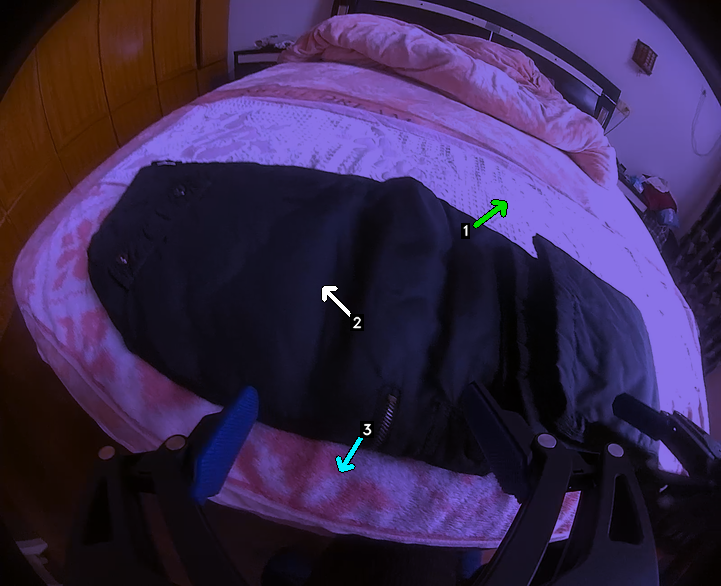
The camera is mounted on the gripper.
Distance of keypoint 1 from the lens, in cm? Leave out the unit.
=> 35.4
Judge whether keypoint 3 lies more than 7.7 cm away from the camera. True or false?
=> true
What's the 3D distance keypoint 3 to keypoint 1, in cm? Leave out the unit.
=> 39.6
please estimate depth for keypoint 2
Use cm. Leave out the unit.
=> 18.8
